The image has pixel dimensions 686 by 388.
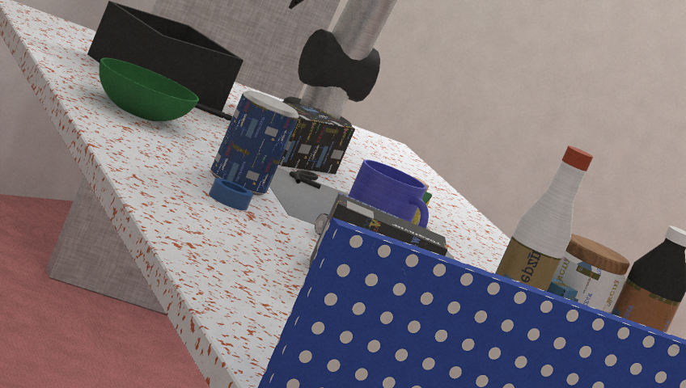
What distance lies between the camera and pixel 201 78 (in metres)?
2.98

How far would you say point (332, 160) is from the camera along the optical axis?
2923 mm

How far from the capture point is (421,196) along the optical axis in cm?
260.4

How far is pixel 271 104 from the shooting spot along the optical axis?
256.3 centimetres

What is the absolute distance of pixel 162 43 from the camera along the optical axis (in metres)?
2.92

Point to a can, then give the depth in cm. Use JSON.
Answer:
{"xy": [255, 141], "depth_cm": 255.8}

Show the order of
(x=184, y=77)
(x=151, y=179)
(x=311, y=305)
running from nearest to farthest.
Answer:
(x=311, y=305) → (x=151, y=179) → (x=184, y=77)

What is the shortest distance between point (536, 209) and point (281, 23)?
2.92m

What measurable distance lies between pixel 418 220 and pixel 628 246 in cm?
313.9

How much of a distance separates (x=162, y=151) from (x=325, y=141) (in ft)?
1.14

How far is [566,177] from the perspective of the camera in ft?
7.64

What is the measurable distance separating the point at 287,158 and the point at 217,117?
0.19m

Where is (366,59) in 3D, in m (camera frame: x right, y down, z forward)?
(0.034, -0.199, 3.150)

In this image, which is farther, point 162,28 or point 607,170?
point 607,170

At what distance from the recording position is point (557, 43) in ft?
19.89

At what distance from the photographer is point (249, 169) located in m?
2.56

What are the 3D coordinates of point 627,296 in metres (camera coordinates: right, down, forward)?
(0.324, 0.117, 2.436)

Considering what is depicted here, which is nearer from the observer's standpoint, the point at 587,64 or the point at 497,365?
the point at 497,365
